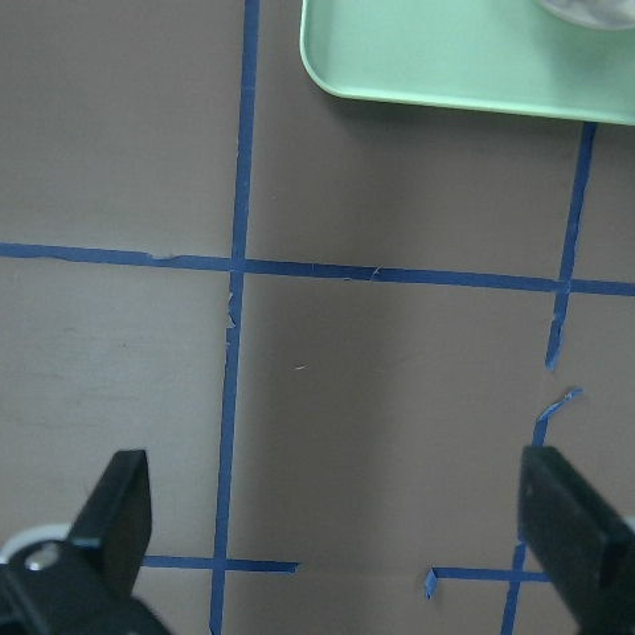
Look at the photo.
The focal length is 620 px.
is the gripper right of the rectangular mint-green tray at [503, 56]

No

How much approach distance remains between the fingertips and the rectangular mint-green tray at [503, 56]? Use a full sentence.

The approach-axis offset between the TCP and the rectangular mint-green tray at [503, 56] is 0.297 meters.

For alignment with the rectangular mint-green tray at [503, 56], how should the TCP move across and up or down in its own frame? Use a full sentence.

To center the rectangular mint-green tray at [503, 56] on the tool axis, the gripper moves 0.126 meters right and 0.156 meters up.

